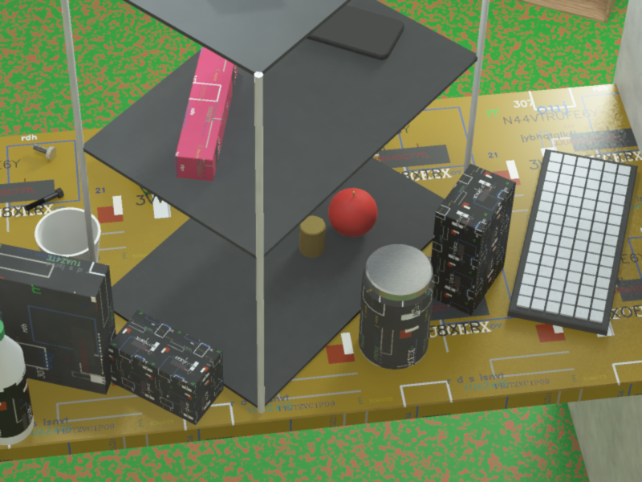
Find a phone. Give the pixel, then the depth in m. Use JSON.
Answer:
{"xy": [360, 32], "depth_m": 2.336}

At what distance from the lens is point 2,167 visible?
8.464ft

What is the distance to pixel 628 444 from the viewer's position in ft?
9.29

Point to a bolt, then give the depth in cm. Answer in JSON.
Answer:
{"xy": [47, 152], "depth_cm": 257.8}

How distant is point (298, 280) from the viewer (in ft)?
8.04

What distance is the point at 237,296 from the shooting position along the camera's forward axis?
242.9 centimetres

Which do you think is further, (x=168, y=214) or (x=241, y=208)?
(x=168, y=214)

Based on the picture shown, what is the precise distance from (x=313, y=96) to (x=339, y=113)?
0.138ft

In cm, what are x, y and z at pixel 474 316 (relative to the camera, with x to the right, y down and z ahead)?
(19.9, 9.8, 242.2)

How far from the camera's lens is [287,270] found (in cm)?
246.1

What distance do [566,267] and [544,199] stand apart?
0.12m

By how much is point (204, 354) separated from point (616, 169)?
26.53 inches

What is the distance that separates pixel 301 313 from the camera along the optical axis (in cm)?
241.3

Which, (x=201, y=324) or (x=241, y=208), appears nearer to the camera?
(x=241, y=208)

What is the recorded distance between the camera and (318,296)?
243.3cm

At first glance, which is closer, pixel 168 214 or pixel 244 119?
pixel 244 119

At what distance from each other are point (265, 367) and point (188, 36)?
570mm

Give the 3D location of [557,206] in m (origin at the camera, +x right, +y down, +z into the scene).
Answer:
(0.320, -0.046, 2.529)

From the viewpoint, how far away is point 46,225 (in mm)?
2402
